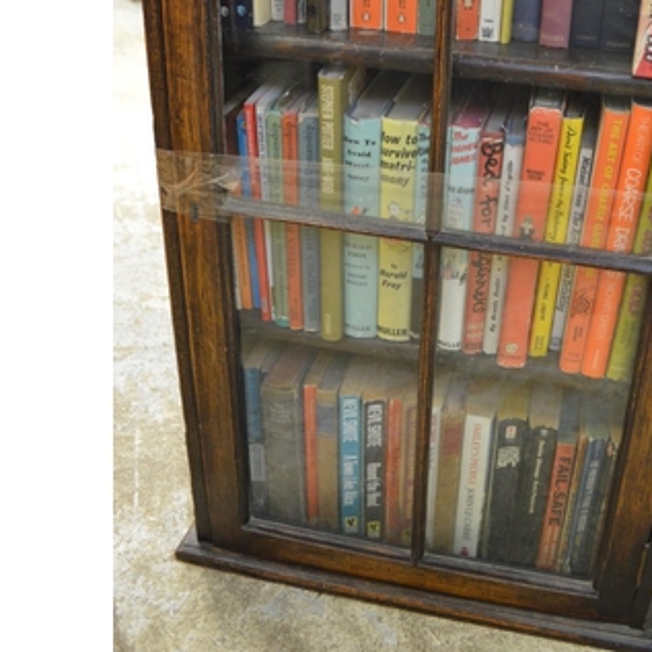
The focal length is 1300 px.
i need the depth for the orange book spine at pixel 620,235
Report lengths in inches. 37.8
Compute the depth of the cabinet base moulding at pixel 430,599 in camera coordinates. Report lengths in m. 1.130
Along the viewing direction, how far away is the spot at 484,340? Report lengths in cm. 104.8
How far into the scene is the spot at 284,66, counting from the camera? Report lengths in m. 0.976
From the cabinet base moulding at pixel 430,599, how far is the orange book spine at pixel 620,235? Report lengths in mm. 395
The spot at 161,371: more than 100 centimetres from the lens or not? Yes
